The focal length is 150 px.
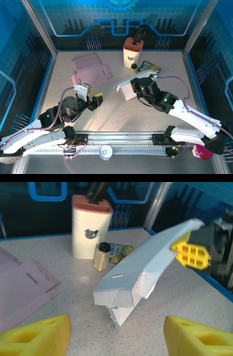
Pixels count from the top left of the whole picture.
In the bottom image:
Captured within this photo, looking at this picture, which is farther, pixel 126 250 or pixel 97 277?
pixel 126 250

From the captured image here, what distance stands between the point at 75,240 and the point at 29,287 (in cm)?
21.9

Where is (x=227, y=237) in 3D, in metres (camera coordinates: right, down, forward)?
(0.159, -0.046, 0.214)

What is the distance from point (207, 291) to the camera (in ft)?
2.075

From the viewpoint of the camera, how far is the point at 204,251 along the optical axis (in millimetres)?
204

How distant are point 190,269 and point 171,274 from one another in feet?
0.435

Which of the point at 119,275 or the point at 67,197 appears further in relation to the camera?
the point at 67,197

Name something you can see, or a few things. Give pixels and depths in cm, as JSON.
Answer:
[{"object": "box", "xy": [146, 266], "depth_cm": 22.6}]

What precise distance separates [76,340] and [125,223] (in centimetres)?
71.6

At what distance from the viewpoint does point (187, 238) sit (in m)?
0.221

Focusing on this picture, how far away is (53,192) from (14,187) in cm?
12.8

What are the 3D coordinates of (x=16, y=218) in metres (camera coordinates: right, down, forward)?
(-0.389, -0.195, 0.568)

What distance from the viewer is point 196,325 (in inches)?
2.96

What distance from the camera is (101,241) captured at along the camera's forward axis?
55.9 centimetres

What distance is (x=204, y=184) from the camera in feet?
2.235

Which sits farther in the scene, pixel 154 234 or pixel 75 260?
pixel 154 234

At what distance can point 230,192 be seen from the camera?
0.612 metres

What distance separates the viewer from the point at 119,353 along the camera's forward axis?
37.0 centimetres
